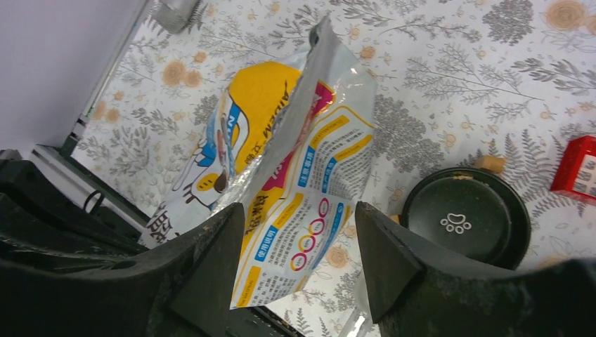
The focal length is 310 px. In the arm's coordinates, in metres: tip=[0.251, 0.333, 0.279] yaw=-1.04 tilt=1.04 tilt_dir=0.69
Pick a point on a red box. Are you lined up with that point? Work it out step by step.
Red box: pixel (574, 182)
Where the gripper would land, going straight down: (346, 212)
Error right in the picture ≈ 0.250 m
Error up in the picture ≈ 0.032 m
Picture right, in the arm's axes = (cos(yaw), sin(yaw)) = (cos(-1.04), sin(-1.04)) = (0.506, -0.862)
Picture up, in the arm's axes = (-sin(yaw), cos(yaw)) = (0.862, 0.506)
Move = error right × picture right + error up × picture up = 0.250 × (0.506, -0.862) + 0.032 × (0.862, 0.506) = (0.154, -0.199) m
Target = tip + move = (0.251, 0.333) + (0.154, -0.199) = (0.405, 0.134) m
Distance to move = √(0.154² + (-0.199)²) = 0.252 m
Lined up (within 0.02 m)? 0.252 ≥ 0.02, so no
